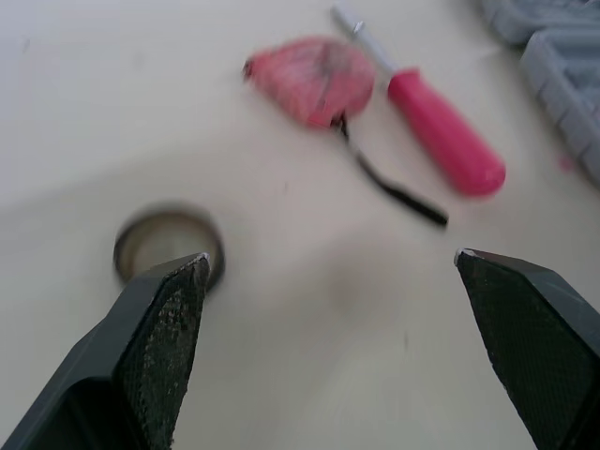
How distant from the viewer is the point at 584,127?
0.200 metres

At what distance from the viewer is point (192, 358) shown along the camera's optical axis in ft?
0.291

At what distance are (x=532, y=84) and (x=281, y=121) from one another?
0.559 feet

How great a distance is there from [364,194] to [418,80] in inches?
3.13

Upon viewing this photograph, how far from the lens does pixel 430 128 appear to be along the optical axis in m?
0.186

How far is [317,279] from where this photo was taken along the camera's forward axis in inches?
5.46

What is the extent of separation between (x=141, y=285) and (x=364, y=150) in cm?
13.5

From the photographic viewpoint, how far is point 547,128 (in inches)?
8.71

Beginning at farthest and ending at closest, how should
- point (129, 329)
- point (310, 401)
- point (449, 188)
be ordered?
point (449, 188), point (310, 401), point (129, 329)

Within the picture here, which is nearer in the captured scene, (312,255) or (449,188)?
(312,255)

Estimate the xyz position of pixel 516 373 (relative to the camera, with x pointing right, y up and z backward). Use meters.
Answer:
(0.044, -0.031, -0.076)

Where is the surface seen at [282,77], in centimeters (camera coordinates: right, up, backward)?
(-1.0, 7.1, -17.7)

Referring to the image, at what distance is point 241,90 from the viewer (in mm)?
184

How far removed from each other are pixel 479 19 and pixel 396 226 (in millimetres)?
206

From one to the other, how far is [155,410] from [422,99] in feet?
0.601

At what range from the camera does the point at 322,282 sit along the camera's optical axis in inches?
5.46

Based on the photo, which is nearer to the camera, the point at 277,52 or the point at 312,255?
the point at 312,255

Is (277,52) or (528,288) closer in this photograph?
(528,288)

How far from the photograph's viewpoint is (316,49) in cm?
18.8

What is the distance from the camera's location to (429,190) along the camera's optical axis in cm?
17.9

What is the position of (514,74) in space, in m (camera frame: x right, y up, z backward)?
(0.140, 0.101, -0.242)

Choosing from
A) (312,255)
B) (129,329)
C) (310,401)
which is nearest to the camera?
(129,329)

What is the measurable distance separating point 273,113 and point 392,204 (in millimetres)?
72
